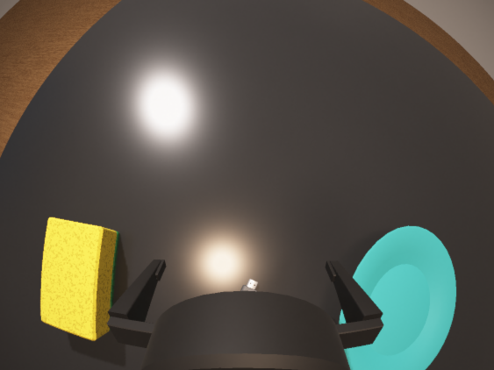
[request] Which is in closer range of the fingertips, the sponge seen at column 78, row 277 or the surface at column 162, row 18? Tell me briefly.
[reply] Nearer: the sponge seen at column 78, row 277
[request] In the wrist-mounted camera's picture, how far above or below the tool's aim does the plate seen at column 408, row 307 appear? Report lengths in millimetres. Answer in a sentence.
[reply] I'd say 92 millimetres down.
[request] Along the approach axis only, how far from the fingertips to the plate seen at column 408, row 307? Report lengths in millimetres. Tell me briefly.
[reply] 20 millimetres ahead.
[request] What do the fingertips have to move, sideways, up/down and forward/back, to reach the surface at column 292, row 137? Report lengths in millimetres. Answer in a sentence.
[reply] The move is 48 millimetres right, 67 millimetres up and 119 millimetres forward.
[request] What 3D move, in the hand's own frame, puts the fingertips on the surface at column 184, row 102? Report lengths in millimetres. Answer in a sentence.
[reply] You'd move 64 millimetres left, 105 millimetres up and 129 millimetres forward.
